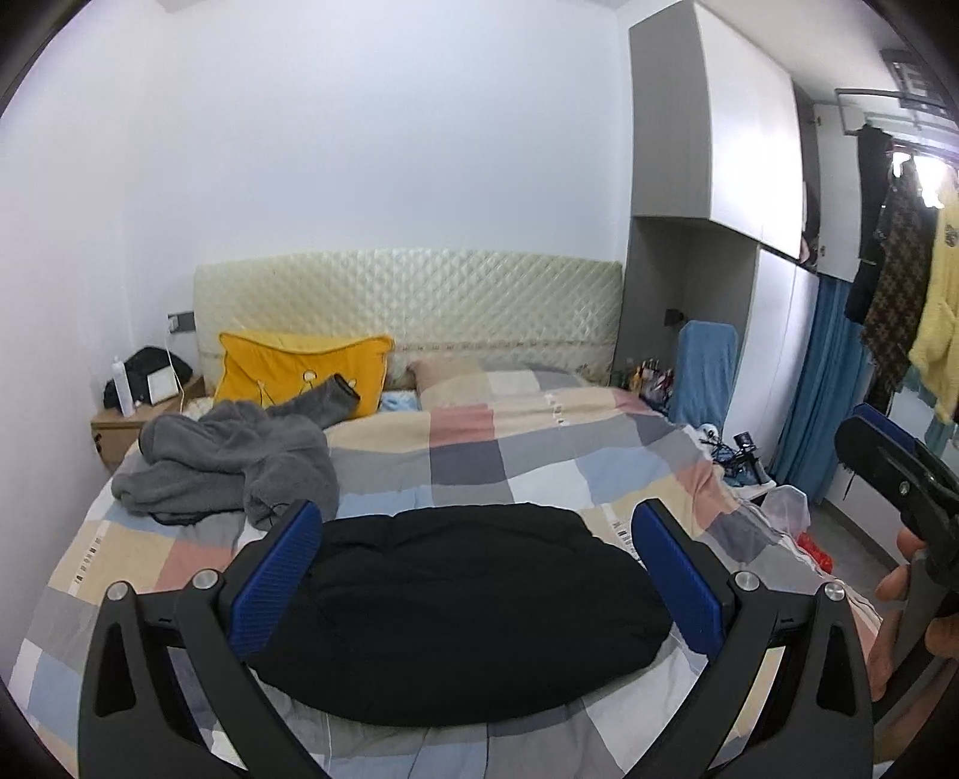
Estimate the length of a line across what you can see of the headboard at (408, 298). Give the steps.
Physical size ~ 42.1 cm
Endpoints: (407, 249), (410, 362)
Size in the image = sqrt((410 - 407)**2 + (362 - 249)**2) = 113 px
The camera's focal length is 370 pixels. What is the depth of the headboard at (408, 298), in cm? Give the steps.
Depth = focal length * physical size / size in the image = 370 * 42.1 / 113 = 137.8 cm
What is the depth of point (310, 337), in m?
1.216
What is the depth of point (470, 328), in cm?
137.5
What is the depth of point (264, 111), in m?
0.939
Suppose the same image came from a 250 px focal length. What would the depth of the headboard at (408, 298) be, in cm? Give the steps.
Depth = focal length * physical size / size in the image = 250 * 42.1 / 113 = 93.1 cm
